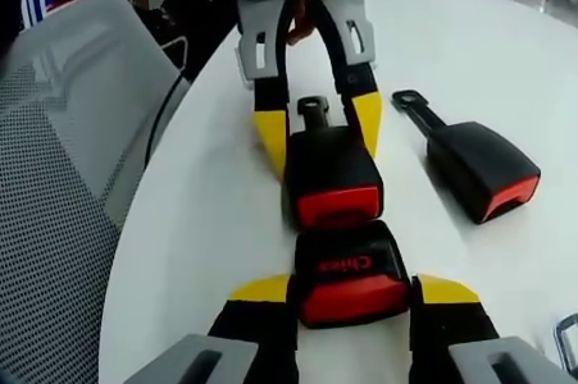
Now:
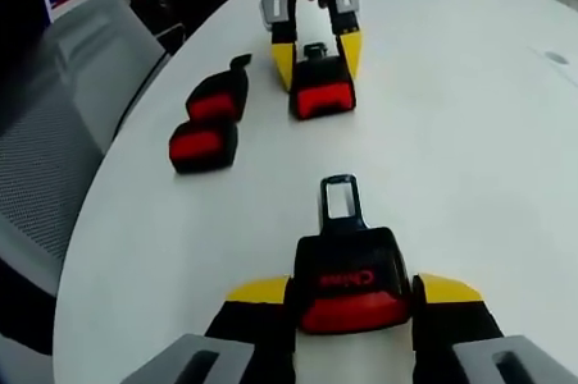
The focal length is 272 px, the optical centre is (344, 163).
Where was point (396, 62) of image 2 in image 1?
[515, 127]
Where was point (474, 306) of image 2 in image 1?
on the gripper
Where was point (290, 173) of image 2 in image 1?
hidden
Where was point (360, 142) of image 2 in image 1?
[542, 262]
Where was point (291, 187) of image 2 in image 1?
hidden
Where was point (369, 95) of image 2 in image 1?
hidden
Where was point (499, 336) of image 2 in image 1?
on the gripper
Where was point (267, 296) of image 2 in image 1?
on the gripper
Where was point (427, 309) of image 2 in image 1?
on the gripper
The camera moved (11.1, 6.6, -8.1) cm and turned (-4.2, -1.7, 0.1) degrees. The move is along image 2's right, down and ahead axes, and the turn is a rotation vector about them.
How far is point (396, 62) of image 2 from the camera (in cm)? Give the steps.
Match in image 1: (515, 127)
Lens distortion: too large to triangulate
Depth by eye: about 29.6 cm
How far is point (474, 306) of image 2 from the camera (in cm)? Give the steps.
Match in image 1: it moves with the camera, so can't triangulate
Depth by eye: about 7.5 cm
